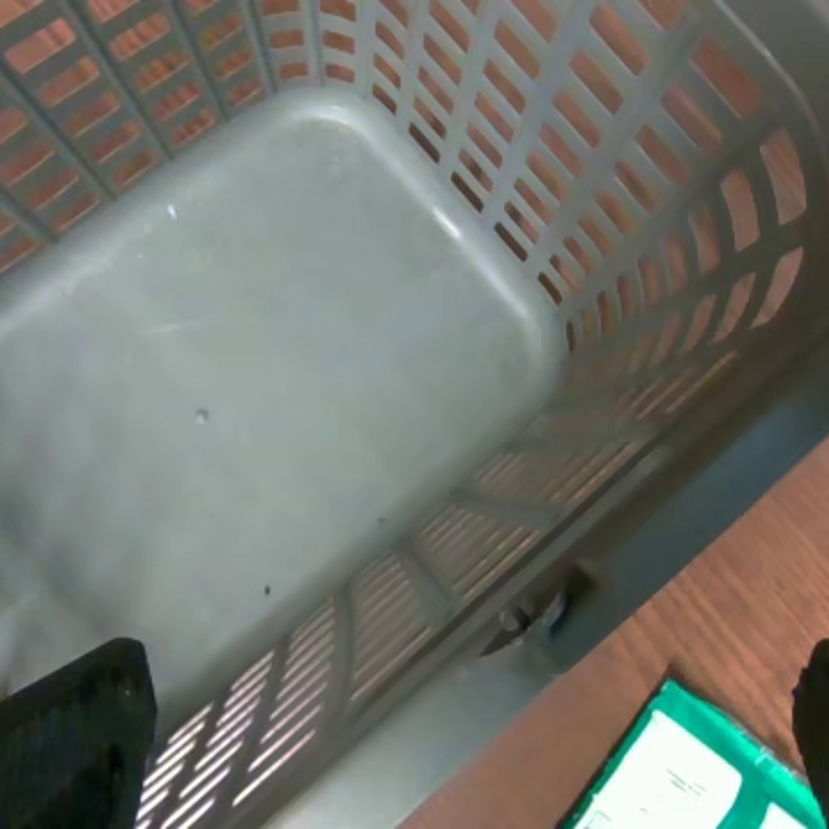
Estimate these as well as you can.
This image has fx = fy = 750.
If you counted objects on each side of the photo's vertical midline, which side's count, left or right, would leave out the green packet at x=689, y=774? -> left
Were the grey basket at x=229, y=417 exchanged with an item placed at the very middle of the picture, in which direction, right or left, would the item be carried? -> left
